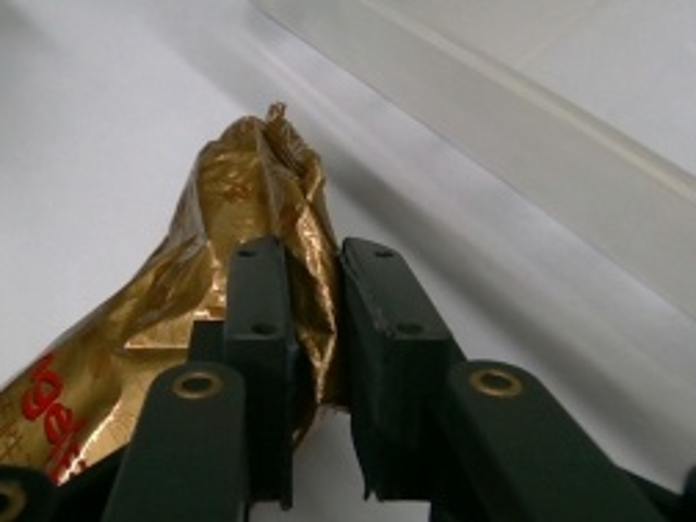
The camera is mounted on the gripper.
[INFO] pixel (302, 191) depth value: 11.7cm
[INFO] pixel (310, 70) to pixel (410, 89) dist: 5.3cm
[INFO] pixel (310, 70) depth: 19.8cm
[INFO] camera-to-pixel (531, 175) distance: 14.1cm
[INFO] further back: pixel (258, 272) or pixel (631, 211): Pixel (631, 211)
[INFO] pixel (252, 161) camera distance: 12.5cm
[INFO] pixel (410, 89) distance to camera: 15.8cm
[INFO] distance from pixel (252, 161) to pixel (631, 211): 7.3cm
